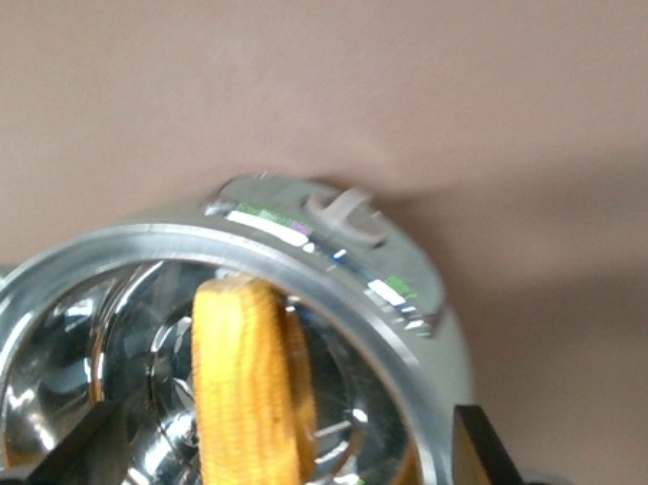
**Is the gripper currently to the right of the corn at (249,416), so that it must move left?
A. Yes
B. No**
A

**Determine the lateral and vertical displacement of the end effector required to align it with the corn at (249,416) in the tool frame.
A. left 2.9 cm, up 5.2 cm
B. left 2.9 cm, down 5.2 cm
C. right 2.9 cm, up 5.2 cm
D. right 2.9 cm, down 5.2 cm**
B

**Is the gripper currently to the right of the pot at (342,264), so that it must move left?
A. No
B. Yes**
A

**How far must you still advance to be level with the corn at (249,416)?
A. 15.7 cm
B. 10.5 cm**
B

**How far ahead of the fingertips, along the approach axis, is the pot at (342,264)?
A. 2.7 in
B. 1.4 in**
A

